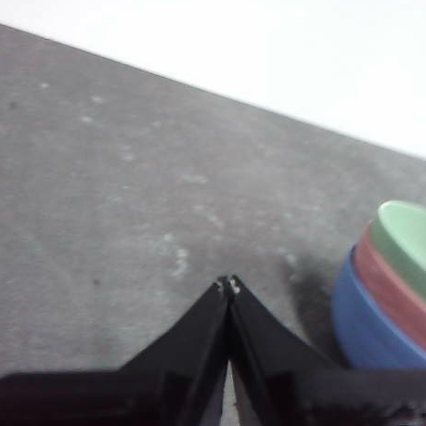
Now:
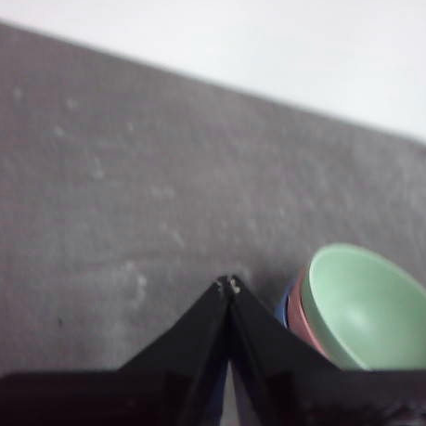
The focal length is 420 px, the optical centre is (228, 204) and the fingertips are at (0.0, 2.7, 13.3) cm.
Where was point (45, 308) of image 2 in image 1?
[81, 269]
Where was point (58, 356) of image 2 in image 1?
[97, 316]
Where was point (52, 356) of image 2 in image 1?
[90, 316]
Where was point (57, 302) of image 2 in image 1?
[92, 264]
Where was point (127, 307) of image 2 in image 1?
[169, 276]
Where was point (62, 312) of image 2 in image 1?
[99, 274]
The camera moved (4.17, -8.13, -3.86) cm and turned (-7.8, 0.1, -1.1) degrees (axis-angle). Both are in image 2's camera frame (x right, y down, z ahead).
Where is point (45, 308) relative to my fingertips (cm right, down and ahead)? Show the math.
In image 1: (81, 269)
Lens distortion: small
Without the rotation = (81, 269) rotated by (7.8, -0.1, 1.1) degrees = (81, 209)
Parallax in y = 209 - 308 = -99 px
Pixels from centre = 209 - 204 = 5 px
Depth = (focal length · move down - pixels from centre · move ahead) / parallax = (420 · (-8.13) - 5 · (-3.86)) / (-99) = (-3414.6 - (-19.3)) / (-99) = -3395.3 / (-99) = 34.3 cm
Right of the camera ≈ -14.7 cm
Down from the camera ≈ 8.4 cm
From the fingertips = (right, down, depth) - fingertips = (-14.7, 8.4, 34.3) - (0.0, 2.7, 13.3) = (-14.7, 5.7, 21.0) cm
Would the fingertips close on that exact spot? no
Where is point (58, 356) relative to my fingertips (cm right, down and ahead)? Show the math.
In image 1: (97, 316)
Lens distortion: small
Without the rotation = (97, 316) rotated by (7.8, -0.1, 1.1) degrees = (98, 254)
Parallax in y = 254 - 356 = -102 px
Pixels from centre = 254 - 204 = 50 px
Depth = (focal length · move down - pixels from centre · move ahead) / parallax = (420 · (-8.13) - 50 · (-3.86)) / (-102) = (-3414.6 - (-193)) / (-102) = -3221.6 / (-102) = 31.6 cm
Right of the camera ≈ -12.6 cm
Down from the camera ≈ 11.4 cm
From the fingertips = (right, down, depth) - fingertips = (-12.6, 11.4, 31.6) - (0.0, 2.7, 13.3) = (-12.6, 8.7, 18.3) cm
Would the fingertips close on that exact spot? no
